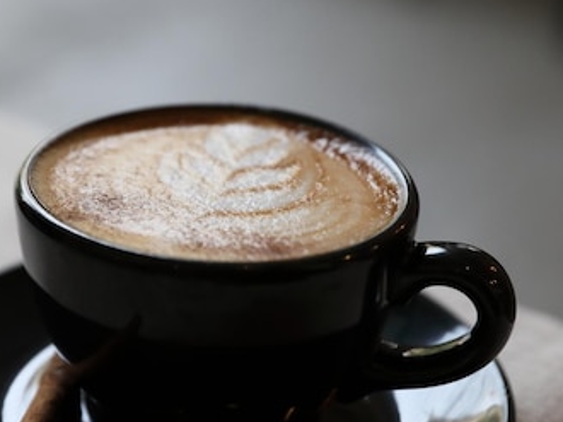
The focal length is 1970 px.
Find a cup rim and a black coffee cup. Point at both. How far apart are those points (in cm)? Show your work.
Cup rim: at (217, 265), depth ≈ 43.9 cm
Black coffee cup: at (241, 298), depth ≈ 44.2 cm
Difference in the image plane ≈ 0.9 cm
Depth difference = 44.2 − 43.9 = 0.3 cm
Total distance = √(difference in the image plane² + depth difference²) = √(0.9² + 0.3²) = 0.9 cm
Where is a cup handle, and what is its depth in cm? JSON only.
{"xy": [456, 349], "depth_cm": 47.2}
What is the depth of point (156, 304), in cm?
44.6
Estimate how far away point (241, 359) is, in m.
0.451
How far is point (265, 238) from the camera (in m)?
0.462
